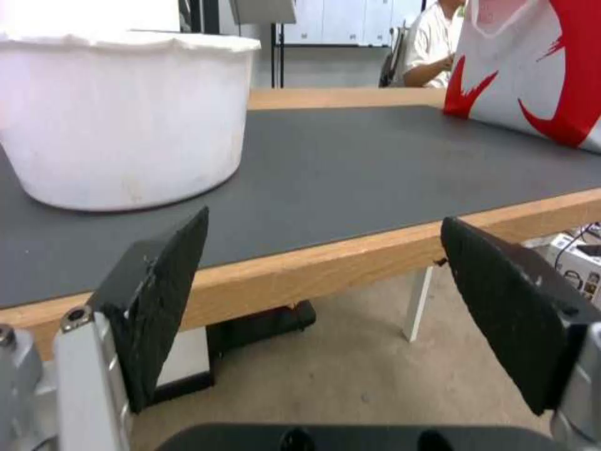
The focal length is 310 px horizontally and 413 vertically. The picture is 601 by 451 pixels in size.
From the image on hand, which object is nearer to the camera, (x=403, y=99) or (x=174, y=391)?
(x=403, y=99)

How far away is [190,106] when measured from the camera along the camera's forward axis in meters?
0.245

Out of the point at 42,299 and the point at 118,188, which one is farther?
the point at 118,188

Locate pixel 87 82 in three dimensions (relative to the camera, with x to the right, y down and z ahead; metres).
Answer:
(-0.142, -0.073, 0.202)

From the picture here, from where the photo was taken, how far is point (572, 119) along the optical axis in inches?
17.40

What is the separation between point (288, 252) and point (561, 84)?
0.467m

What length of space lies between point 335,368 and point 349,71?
2.914 meters

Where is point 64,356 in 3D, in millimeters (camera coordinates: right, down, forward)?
(-52, 21, 66)

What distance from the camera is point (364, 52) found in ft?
11.322

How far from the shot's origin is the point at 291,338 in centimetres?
125.1

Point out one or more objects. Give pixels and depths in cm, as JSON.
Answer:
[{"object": "bowl", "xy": [125, 119], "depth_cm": 22.6}]

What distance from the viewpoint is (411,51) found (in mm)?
2033

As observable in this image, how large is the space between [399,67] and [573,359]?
7.845ft

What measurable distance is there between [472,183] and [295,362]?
3.118ft

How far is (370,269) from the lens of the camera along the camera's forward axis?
26.4 cm

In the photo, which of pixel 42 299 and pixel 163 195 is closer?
pixel 42 299

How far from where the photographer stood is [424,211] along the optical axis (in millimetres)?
295

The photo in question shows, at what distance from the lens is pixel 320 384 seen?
3.647 ft
